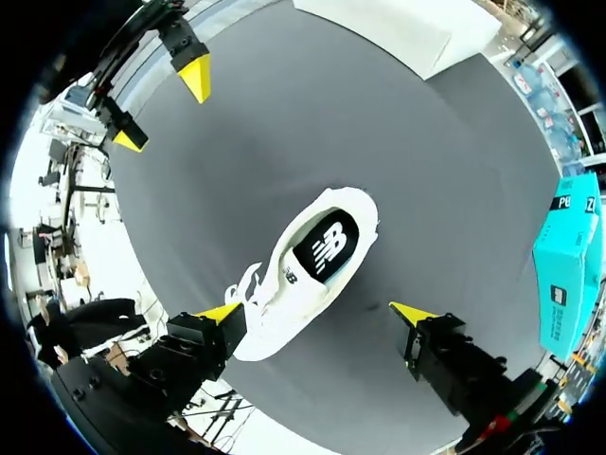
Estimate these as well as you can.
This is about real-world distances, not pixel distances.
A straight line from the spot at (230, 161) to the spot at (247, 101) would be 4.4 inches long.
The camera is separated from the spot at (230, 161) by 10.8 inches.
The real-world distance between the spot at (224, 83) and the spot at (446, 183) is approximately 16.8 inches.
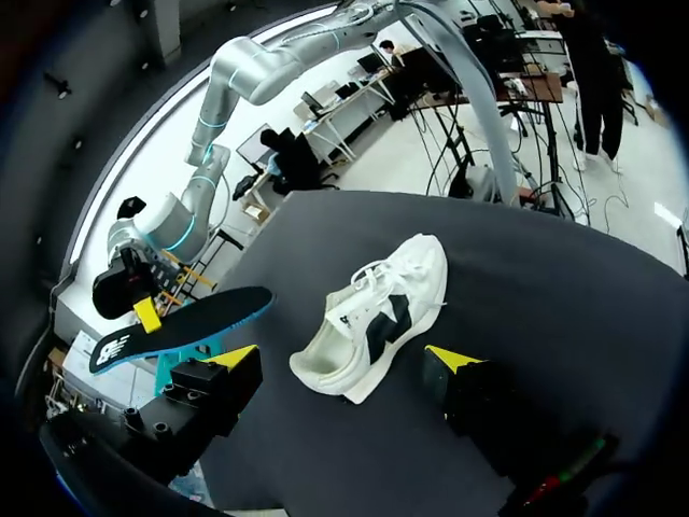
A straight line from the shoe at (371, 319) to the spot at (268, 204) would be 119.9 inches long.
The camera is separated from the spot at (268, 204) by 117.3 inches.
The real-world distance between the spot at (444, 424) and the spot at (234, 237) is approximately 134.9 inches.
